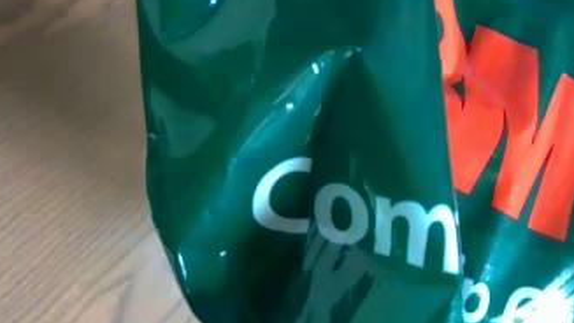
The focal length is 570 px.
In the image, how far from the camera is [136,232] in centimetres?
44.9

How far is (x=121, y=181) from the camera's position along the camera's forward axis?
1.451 ft

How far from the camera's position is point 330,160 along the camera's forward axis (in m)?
0.079

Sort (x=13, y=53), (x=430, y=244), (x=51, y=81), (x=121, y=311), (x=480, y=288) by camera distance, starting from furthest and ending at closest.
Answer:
(x=121, y=311) > (x=51, y=81) > (x=13, y=53) > (x=480, y=288) > (x=430, y=244)

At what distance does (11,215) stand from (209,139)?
12.26 inches

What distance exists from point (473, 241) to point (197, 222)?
5.1cm

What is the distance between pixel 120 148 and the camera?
0.445 metres

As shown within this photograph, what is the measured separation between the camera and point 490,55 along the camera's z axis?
10.4 cm

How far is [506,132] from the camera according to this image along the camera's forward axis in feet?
0.345

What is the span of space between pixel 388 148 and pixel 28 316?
0.341 metres

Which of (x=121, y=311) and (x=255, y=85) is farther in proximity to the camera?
(x=121, y=311)

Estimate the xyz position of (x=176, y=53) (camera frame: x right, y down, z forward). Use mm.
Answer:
(-16, -16, 87)

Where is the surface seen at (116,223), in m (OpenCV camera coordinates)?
(-0.123, 0.046, 0.433)

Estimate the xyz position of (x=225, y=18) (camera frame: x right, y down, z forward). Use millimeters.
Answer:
(-9, -21, 86)

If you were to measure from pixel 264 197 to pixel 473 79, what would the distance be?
47 mm

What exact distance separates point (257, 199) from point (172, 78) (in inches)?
0.86

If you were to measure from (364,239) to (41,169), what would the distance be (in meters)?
0.346

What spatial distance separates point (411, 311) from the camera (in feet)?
0.222

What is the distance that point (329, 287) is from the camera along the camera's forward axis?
0.074 m

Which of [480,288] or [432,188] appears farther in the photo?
[480,288]

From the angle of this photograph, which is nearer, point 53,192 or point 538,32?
point 538,32

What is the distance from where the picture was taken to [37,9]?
0.392 meters

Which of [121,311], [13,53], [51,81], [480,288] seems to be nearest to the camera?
[480,288]
